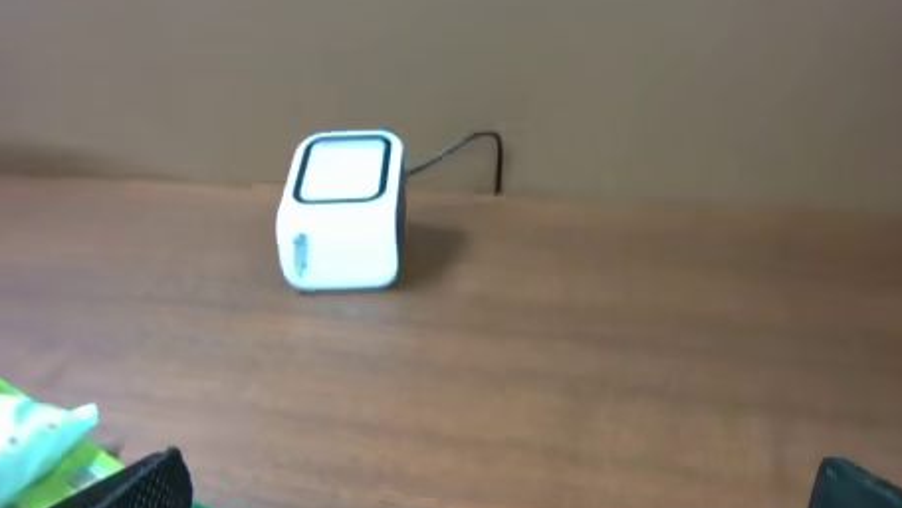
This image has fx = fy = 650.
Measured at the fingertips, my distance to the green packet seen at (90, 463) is 33 cm.
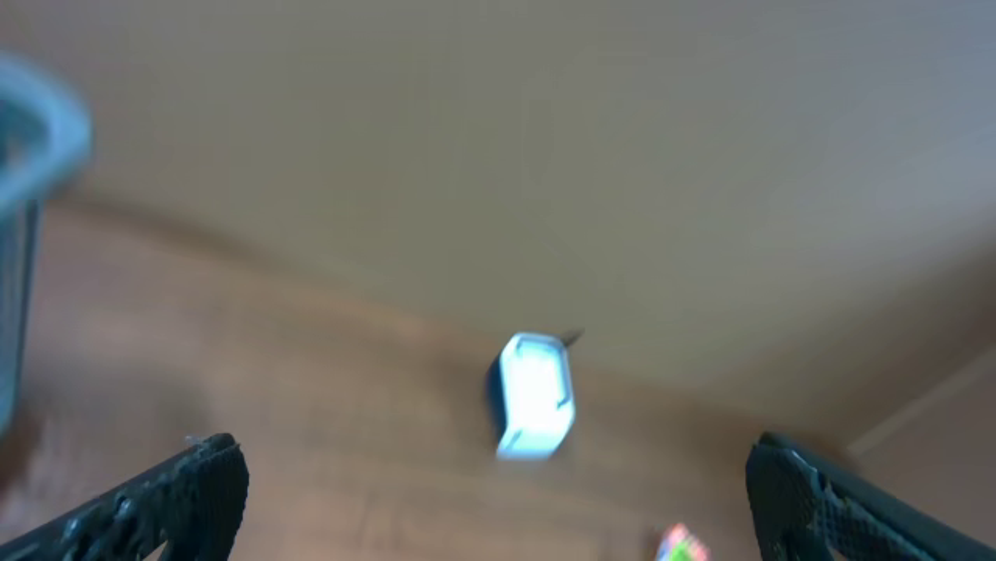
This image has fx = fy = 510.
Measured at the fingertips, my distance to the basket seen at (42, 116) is 35 cm.
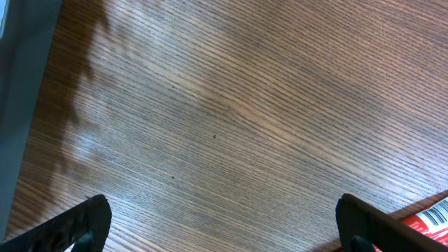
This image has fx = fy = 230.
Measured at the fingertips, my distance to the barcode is 16 cm.
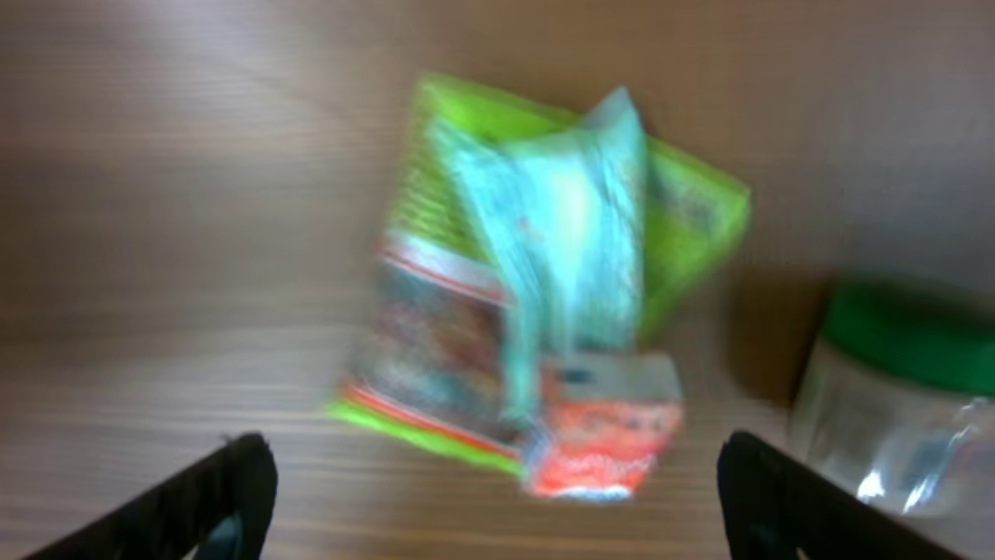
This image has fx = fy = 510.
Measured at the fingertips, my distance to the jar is 18 cm.
